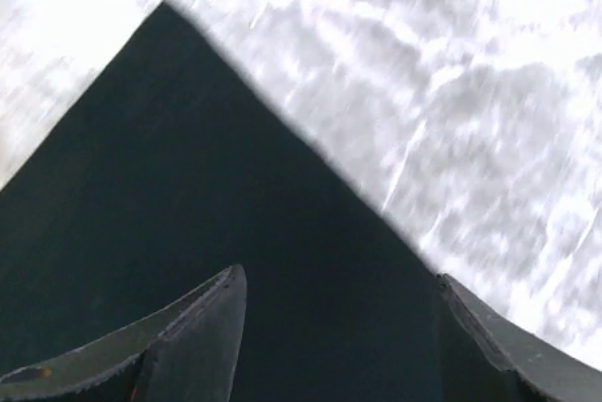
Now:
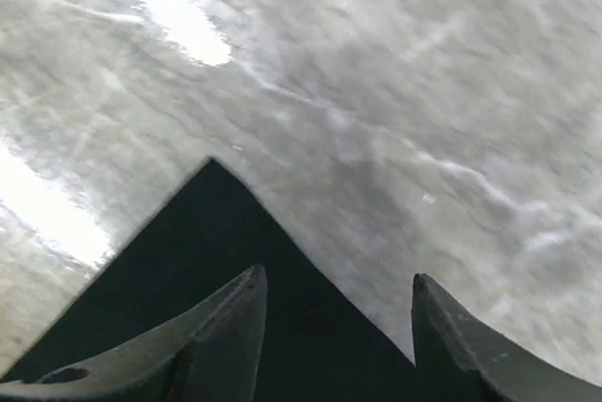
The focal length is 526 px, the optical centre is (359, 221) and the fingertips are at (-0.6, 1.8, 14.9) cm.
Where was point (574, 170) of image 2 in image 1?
[465, 17]
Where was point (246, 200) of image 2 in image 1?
[199, 43]
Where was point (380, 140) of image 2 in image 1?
out of view
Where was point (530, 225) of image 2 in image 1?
[434, 62]
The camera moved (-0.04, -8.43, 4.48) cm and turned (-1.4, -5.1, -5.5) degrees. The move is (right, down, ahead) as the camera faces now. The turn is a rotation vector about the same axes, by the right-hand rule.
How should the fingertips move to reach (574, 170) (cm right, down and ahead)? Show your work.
Match in image 1: (465, 17)
Lens distortion: small
Without the rotation = (465, 17) rotated by (1.4, 5.1, 5.5) degrees = (537, 11)
Disparity in y = 11 - 170 = -159 px
Pixels from centre = 11 - 221 = -210 px
Depth = (focal length * move down - pixels from centre * move ahead) / disparity = (526 * (-8.43) - (-210) * 4.48) / (-159) = (-4434.18 - (-940.8)) / (-159) = -3493.38 / (-159) = 22.0 cm
Right of the camera = (x - centre x) * depth / focal length = (574 - 359) * 22.0 / 526 = 9.0 cm
Down from the camera = (y - centre y) * depth / focal length = (170 - 221) * 22.0 / 526 = -2.1 cm
From the fingertips = (right, down, depth) - fingertips = (9.0, -2.1, 22.0) - (-0.6, 1.8, 14.9) = (9.6, -3.9, 7.1) cm
If I closed now, would that point be between the fingertips? no
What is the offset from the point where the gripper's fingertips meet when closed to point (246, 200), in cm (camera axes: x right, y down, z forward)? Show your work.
Match in image 1: (199, 43)
Lens distortion: small
Without the rotation = (199, 43) rotated by (1.4, 5.1, 5.5) degrees = (266, 20)
Disparity in y = 20 - 200 = -180 px
Pixels from centre = 20 - 221 = -201 px
Depth = (focal length * move down - pixels from centre * move ahead) / disparity = (526 * (-8.43) - (-201) * 4.48) / (-180) = (-4434.18 - (-900.48)) / (-180) = -3533.7 / (-180) = 19.6 cm
Right of the camera = (x - centre x) * depth / focal length = (246 - 359) * 19.6 / 526 = -4.2 cm
Down from the camera = (y - centre y) * depth / focal length = (200 - 221) * 19.6 / 526 = -0.8 cm
From the fingertips = (right, down, depth) - fingertips = (-4.2, -0.8, 19.6) - (-0.6, 1.8, 14.9) = (-3.6, -2.6, 4.7) cm
If I closed now, would that point be between the fingertips? no
